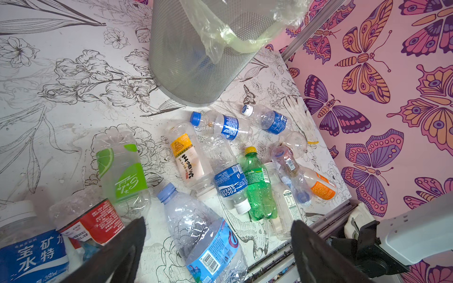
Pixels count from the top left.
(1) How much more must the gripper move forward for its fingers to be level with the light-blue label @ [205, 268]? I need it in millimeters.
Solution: 77
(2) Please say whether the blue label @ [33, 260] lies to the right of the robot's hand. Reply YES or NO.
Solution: NO
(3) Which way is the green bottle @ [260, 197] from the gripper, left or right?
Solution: right
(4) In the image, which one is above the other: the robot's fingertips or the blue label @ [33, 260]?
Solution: the robot's fingertips
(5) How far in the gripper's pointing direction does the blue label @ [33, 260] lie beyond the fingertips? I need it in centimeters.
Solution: 3.0
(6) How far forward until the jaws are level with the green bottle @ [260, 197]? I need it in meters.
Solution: 0.188
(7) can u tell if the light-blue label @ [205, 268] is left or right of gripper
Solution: left
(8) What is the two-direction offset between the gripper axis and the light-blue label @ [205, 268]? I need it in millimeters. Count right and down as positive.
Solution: [-22, 202]
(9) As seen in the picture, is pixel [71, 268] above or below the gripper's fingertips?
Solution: below
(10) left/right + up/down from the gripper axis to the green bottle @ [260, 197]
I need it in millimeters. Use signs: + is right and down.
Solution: [89, 173]
